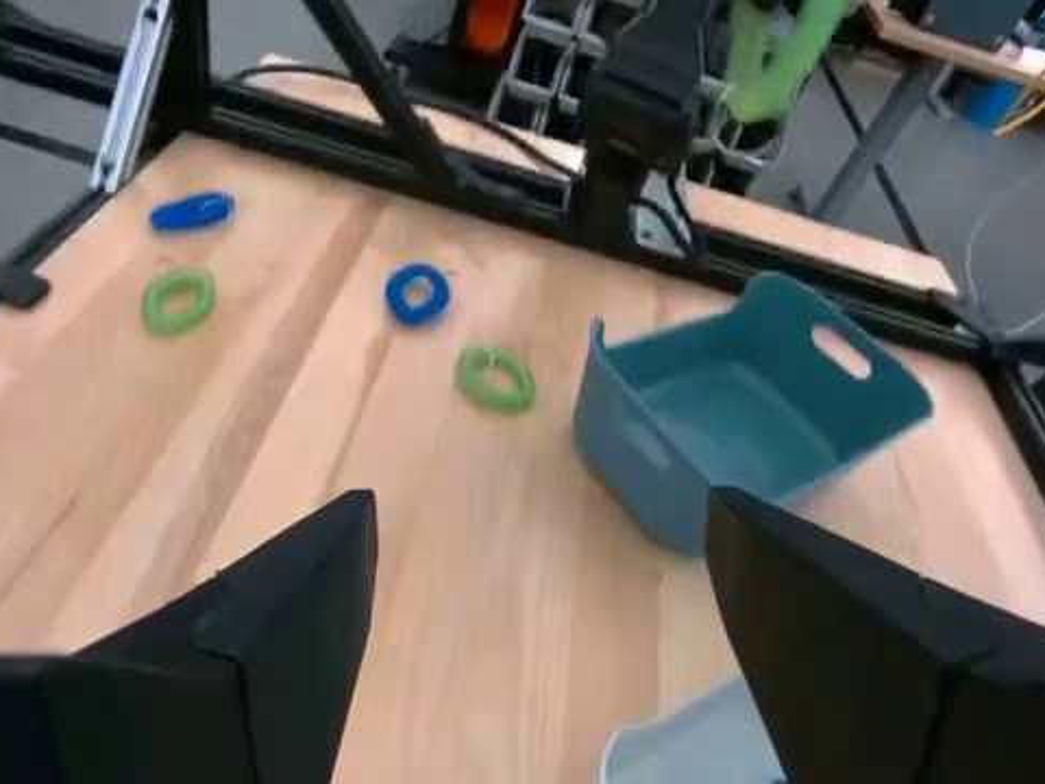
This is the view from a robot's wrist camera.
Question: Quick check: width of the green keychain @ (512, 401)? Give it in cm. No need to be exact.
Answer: 5

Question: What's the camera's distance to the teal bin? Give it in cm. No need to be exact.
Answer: 49

